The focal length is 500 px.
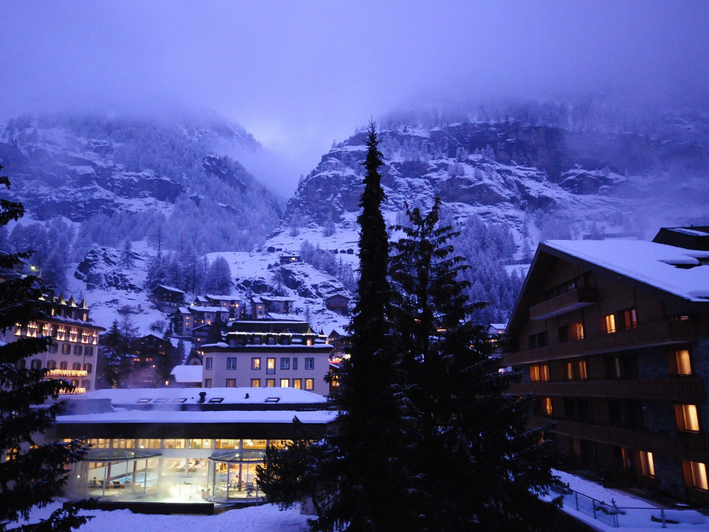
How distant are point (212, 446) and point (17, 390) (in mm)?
28811

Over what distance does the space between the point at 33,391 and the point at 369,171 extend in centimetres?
1012

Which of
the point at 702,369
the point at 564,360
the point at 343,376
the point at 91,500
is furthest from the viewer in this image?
the point at 564,360

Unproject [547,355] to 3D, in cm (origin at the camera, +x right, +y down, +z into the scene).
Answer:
(1476, 689, 3813)

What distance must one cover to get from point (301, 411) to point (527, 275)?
21353mm

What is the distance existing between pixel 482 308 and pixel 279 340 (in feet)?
173

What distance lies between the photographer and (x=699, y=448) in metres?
22.2

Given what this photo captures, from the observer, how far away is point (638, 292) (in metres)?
27.7

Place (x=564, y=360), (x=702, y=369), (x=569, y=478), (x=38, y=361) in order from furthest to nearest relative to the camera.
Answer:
1. (x=38, y=361)
2. (x=564, y=360)
3. (x=569, y=478)
4. (x=702, y=369)

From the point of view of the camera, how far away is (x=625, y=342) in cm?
2747

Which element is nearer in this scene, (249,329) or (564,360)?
(564,360)

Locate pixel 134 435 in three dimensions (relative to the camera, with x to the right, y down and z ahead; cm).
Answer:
(-1614, 1242, 3683)

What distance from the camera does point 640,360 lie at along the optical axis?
93.5ft

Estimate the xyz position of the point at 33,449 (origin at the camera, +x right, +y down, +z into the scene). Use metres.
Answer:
(-6.88, 3.94, 10.80)

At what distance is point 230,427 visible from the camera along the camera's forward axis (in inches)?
1425

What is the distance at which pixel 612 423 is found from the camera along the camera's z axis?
30.9m

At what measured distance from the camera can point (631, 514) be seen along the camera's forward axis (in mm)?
18066

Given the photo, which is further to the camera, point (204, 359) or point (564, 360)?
point (204, 359)

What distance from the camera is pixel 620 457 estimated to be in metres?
30.2

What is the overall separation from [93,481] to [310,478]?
29610 mm

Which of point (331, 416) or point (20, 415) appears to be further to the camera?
point (331, 416)

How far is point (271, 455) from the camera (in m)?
23.0

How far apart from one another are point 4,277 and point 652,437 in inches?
2126
